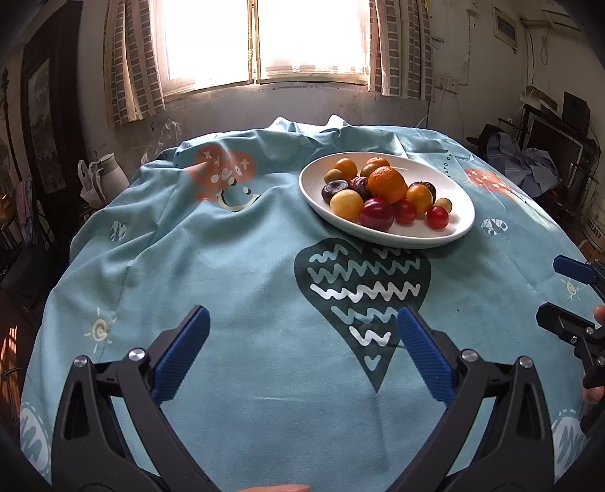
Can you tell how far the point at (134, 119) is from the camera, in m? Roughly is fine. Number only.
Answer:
0.72
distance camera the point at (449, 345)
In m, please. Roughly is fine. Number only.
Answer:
0.07
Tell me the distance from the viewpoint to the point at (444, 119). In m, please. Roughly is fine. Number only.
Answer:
1.01
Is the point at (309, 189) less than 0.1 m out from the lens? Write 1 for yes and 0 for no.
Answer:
0
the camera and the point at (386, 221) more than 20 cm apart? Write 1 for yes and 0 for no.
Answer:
1
